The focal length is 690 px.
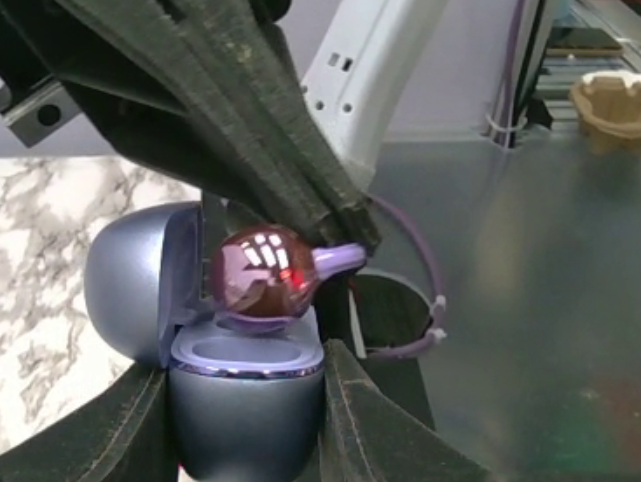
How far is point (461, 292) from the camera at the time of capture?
0.575m

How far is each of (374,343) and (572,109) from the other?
457 mm

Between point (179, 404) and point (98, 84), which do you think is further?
point (98, 84)

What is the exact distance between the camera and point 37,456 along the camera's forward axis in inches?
3.21

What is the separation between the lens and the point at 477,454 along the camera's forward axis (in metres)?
0.452

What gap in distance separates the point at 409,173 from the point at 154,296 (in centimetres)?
61.7

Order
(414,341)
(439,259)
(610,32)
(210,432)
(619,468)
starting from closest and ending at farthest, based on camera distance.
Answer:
(210,432) → (619,468) → (414,341) → (439,259) → (610,32)

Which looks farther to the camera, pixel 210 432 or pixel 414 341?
pixel 414 341

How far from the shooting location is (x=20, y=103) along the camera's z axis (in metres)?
0.165

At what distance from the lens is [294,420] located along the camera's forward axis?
0.111 metres

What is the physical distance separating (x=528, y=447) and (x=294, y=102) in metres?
0.405

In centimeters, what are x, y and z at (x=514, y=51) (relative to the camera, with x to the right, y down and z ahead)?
(19.5, -19.1, 71.1)

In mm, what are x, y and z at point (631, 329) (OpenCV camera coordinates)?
(247, 71, 555)

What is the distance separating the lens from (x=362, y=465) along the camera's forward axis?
80 millimetres

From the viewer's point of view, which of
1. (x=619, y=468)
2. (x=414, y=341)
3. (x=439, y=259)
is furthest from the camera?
(x=439, y=259)

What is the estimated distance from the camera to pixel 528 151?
756mm

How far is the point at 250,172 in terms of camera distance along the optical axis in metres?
0.120

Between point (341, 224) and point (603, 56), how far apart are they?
949 millimetres

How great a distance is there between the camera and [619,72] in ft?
2.959

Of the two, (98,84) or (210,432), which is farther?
(98,84)

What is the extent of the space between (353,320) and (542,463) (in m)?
0.171

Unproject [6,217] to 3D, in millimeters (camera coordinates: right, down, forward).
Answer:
(-289, -22, 611)

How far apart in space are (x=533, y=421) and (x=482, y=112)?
1.305ft
